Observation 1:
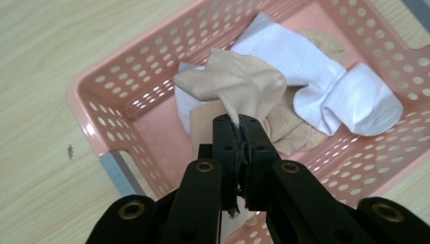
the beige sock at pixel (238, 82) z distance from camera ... 140 mm
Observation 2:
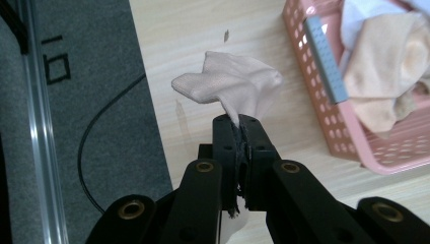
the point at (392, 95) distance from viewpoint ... 224 mm
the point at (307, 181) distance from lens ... 68 mm
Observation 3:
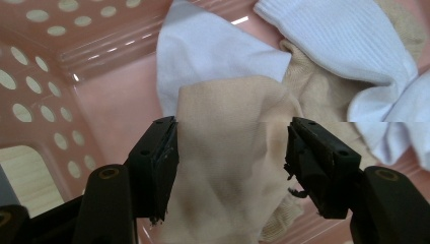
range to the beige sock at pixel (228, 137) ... 105 mm
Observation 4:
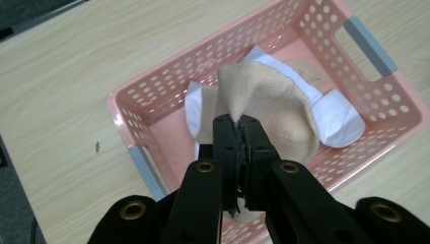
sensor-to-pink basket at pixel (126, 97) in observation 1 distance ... 240 mm
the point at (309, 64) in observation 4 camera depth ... 326 mm
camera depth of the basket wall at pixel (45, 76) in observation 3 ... 117 mm
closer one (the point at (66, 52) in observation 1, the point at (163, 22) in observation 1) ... the point at (163, 22) in observation 1
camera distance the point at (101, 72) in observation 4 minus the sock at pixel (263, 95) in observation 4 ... 197 mm
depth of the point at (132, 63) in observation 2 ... 952 mm
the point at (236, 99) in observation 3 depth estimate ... 103 mm
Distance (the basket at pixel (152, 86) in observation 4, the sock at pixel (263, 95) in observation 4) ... 176 mm
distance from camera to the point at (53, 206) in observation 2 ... 888 mm
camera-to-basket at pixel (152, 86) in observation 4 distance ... 271 mm
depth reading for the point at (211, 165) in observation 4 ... 74 mm
